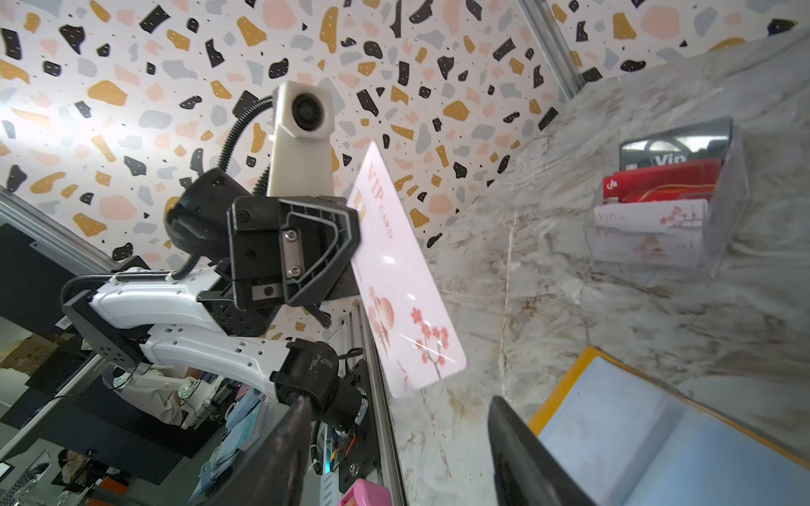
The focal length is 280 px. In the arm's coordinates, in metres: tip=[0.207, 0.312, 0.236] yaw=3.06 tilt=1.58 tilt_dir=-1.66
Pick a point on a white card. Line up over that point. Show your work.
White card: at (403, 280)
Going straight down, the gripper lands: below the picture
Offset right in the picture ≈ 0.023 m
Offset up in the picture ≈ 0.025 m
Picture right, in the arm's axes = (cos(yaw), sin(yaw)) = (cos(3.06), sin(3.06)) = (-0.997, 0.082)
Picture up, in the arm's axes = (-sin(yaw), cos(yaw)) = (-0.082, -0.997)
Move = offset right * picture right + offset up * picture up = 0.023 * (-0.997, 0.082) + 0.025 * (-0.082, -0.997) = (-0.025, -0.023) m
Target = tip + move = (0.207, 0.312) + (-0.025, -0.023) = (0.182, 0.289) m
Length of the move = sqrt((-0.025)^2 + (-0.023)^2) = 0.034 m
Lined up before the move (within 0.02 m)? 0.034 >= 0.02, so no
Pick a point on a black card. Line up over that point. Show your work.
Black card: at (675, 151)
Going straight down, the gripper lands: below the picture
Offset right in the picture ≈ 0.243 m
Offset up in the picture ≈ 0.229 m
Picture right, in the arm's axes = (cos(yaw), sin(yaw)) = (cos(3.06), sin(3.06)) = (-0.997, 0.082)
Picture up, in the arm's axes = (-sin(yaw), cos(yaw)) = (-0.082, -0.997)
Move = offset right * picture right + offset up * picture up = 0.243 * (-0.997, 0.082) + 0.229 * (-0.082, -0.997) = (-0.261, -0.208) m
Target = tip + move = (0.207, 0.312) + (-0.261, -0.208) = (-0.054, 0.104) m
Length of the move = sqrt((-0.261)^2 + (-0.208)^2) = 0.334 m
Lined up before the move (within 0.02 m)? 0.334 >= 0.02, so no
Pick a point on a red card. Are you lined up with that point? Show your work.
Red card: at (661, 180)
Going straight down, the gripper lands: below the picture
Offset right in the picture ≈ 0.214 m
Offset up in the picture ≈ 0.212 m
Picture right, in the arm's axes = (cos(yaw), sin(yaw)) = (cos(3.06), sin(3.06)) = (-0.997, 0.082)
Picture up, in the arm's axes = (-sin(yaw), cos(yaw)) = (-0.082, -0.997)
Move = offset right * picture right + offset up * picture up = 0.214 * (-0.997, 0.082) + 0.212 * (-0.082, -0.997) = (-0.231, -0.194) m
Target = tip + move = (0.207, 0.312) + (-0.231, -0.194) = (-0.024, 0.118) m
Length of the move = sqrt((-0.231)^2 + (-0.194)^2) = 0.302 m
Lined up (within 0.02 m)? 0.302 >= 0.02, so no
